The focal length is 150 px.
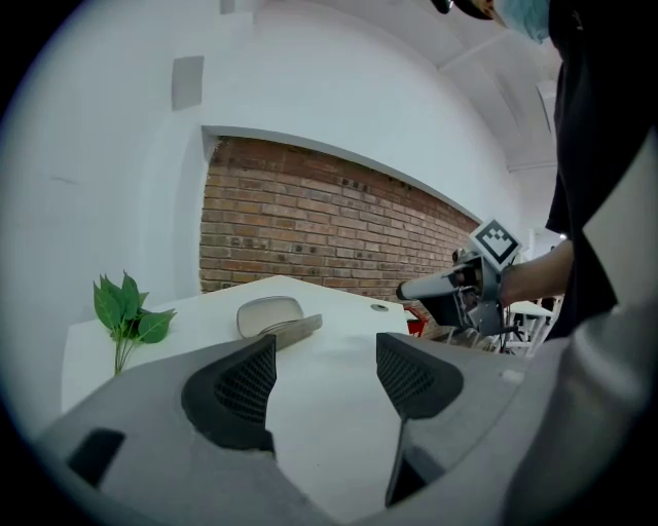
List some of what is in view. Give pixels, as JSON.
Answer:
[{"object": "glasses case", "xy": [273, 320]}]

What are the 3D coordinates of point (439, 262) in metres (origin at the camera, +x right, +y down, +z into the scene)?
(1.005, 0.019, 1.229)

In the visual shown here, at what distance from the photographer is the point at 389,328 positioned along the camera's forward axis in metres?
0.40

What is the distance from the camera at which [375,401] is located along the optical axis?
0.18 metres

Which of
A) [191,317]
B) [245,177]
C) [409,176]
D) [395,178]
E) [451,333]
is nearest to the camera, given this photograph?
[191,317]

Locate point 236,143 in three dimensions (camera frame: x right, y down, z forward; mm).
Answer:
(-470, -606, 621)

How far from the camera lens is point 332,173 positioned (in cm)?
81.0

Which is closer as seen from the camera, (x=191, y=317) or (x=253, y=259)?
(x=191, y=317)

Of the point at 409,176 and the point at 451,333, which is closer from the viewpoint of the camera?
the point at 409,176

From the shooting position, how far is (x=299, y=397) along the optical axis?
176mm

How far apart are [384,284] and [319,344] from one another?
2.749 ft

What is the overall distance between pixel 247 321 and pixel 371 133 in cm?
100.0

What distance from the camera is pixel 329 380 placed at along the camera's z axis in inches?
8.41

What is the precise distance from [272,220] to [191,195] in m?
0.40

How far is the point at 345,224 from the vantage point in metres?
0.88

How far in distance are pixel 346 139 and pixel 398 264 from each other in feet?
2.80

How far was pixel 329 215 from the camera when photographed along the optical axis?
84.3 centimetres

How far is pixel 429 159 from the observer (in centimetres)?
85.8
